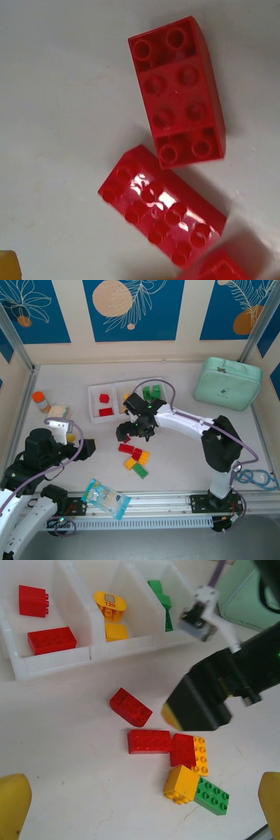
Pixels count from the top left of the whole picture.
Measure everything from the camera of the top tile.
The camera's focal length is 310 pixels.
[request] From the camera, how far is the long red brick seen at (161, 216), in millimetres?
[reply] 157 mm
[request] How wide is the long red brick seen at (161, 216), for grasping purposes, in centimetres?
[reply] 3.5 cm
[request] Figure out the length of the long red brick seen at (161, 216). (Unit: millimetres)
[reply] 61 mm
